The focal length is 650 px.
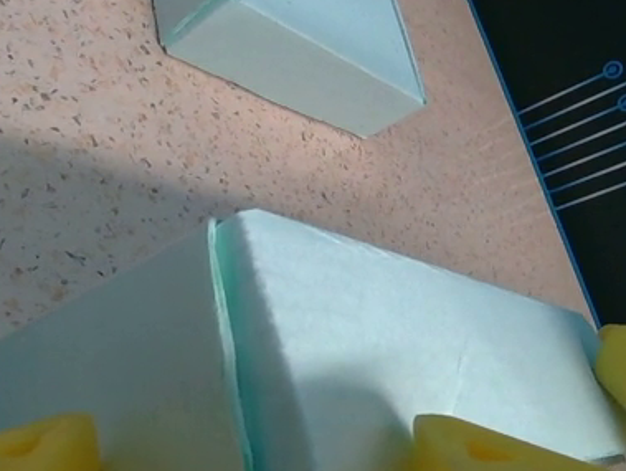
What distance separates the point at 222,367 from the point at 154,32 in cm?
20.4

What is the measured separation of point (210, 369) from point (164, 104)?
0.178m

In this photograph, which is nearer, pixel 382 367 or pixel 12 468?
pixel 12 468

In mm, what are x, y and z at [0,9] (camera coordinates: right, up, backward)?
(-100, 73, -194)

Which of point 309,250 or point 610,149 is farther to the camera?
point 610,149

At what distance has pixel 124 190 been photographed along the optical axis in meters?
0.211

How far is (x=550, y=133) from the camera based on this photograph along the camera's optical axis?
2.279 ft

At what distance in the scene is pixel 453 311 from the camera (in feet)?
0.419

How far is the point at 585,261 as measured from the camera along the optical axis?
2.198ft

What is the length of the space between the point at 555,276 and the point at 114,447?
0.528m

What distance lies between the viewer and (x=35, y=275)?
0.173 meters

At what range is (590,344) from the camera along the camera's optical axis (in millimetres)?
188

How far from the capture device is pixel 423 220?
0.395m

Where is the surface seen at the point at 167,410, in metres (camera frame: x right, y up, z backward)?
(-0.020, -0.024, -0.087)

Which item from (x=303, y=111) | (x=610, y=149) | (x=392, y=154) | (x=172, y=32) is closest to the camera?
(x=172, y=32)

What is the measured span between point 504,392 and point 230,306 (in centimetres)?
6.7

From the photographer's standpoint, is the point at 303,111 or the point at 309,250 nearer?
the point at 309,250

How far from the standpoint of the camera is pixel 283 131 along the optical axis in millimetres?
304

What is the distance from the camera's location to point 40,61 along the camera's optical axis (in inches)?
7.87

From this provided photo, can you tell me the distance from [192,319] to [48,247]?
0.360 feet

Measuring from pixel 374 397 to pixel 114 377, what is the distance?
0.039 metres

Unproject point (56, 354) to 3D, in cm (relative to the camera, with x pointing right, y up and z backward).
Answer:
(-4.4, -2.0, -10.6)

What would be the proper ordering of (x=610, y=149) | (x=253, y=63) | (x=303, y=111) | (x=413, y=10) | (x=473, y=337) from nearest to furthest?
(x=473, y=337), (x=253, y=63), (x=303, y=111), (x=413, y=10), (x=610, y=149)
